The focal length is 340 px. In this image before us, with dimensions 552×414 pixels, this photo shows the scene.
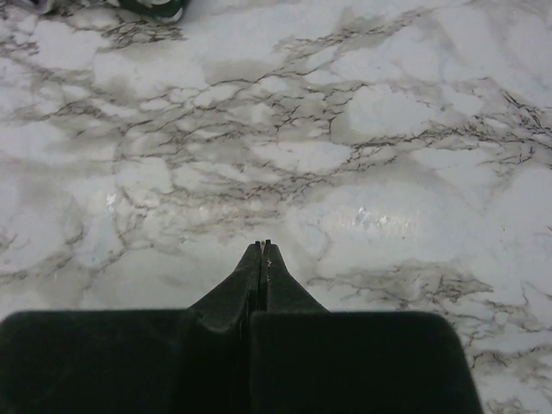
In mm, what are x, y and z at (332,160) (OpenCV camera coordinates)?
(42, -37, 261)

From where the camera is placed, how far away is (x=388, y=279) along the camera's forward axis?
9.86 inches

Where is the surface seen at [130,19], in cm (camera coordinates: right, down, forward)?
(-12.3, -15.8, 27.8)

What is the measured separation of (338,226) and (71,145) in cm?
22.0

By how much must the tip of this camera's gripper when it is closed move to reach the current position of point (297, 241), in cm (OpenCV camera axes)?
(2.1, 0.5, 10.6)

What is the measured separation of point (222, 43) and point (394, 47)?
5.51 inches

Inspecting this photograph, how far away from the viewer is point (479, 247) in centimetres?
25.2

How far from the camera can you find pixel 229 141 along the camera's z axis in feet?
0.869

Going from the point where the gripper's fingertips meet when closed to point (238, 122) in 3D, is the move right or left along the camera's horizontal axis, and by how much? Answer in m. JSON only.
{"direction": "left", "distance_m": 0.025}

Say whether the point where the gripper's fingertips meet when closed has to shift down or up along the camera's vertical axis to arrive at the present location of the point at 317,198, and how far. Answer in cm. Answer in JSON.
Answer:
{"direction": "up", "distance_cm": 2.7}

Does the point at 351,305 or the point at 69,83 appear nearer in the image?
the point at 351,305

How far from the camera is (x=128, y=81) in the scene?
272 millimetres

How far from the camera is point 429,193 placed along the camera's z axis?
257mm

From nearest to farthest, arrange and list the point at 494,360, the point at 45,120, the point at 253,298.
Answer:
1. the point at 253,298
2. the point at 494,360
3. the point at 45,120

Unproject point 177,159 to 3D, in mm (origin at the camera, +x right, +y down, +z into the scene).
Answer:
(-79, -39, 264)

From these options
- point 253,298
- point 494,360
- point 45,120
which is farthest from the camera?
point 45,120

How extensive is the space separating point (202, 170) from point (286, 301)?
0.194 m

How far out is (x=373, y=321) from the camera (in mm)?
33

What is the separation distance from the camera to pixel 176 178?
262 millimetres

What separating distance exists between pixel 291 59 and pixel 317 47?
24 millimetres

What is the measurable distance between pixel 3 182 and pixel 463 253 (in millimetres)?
360

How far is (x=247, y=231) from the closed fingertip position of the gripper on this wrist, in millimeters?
109

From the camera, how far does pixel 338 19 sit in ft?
0.902

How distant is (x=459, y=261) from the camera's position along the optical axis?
25.1 centimetres

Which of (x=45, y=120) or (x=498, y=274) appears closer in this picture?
(x=498, y=274)

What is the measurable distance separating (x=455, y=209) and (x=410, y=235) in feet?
0.133
